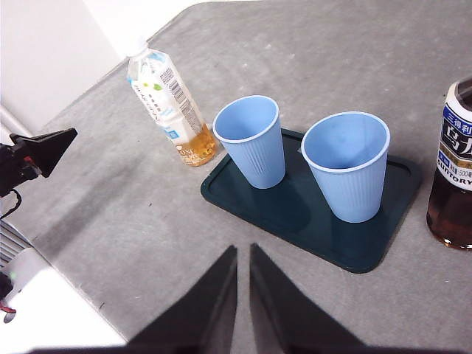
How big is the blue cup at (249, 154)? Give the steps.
Physical span ≈ 12.0 cm
Opposite edges: (243, 97), (253, 186)
Span in the image = √((253 − 243)² + (186 − 97)²) = 90 px
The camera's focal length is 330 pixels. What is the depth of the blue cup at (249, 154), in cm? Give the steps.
Distance from the camera = focal length × physical span ÷ span in the image = 330 × 12.0 ÷ 90 = 44.0 cm
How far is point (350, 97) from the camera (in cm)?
52.3
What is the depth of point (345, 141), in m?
0.373
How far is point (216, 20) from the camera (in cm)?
86.8
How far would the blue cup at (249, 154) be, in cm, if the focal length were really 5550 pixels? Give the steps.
Distance from the camera = focal length × physical span ÷ span in the image = 5550 × 12.0 ÷ 90 = 740.0 cm
